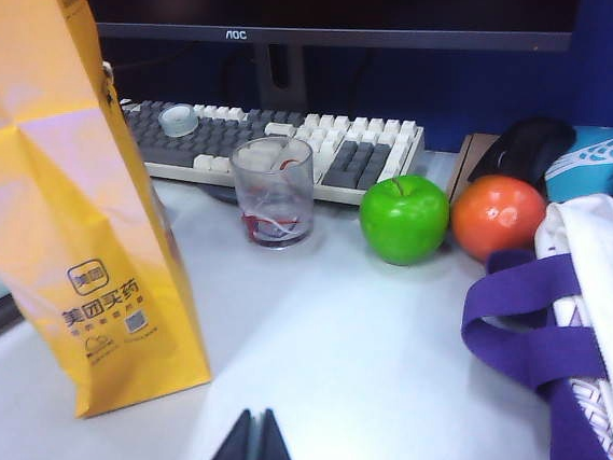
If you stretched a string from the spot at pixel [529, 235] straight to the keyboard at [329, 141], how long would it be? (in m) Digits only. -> 0.251
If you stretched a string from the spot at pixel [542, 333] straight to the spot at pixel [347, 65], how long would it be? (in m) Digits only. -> 0.416
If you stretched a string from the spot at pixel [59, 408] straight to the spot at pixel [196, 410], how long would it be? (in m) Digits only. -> 0.100
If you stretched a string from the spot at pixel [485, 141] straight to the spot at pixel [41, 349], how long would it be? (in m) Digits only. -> 0.508
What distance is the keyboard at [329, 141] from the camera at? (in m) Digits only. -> 0.566
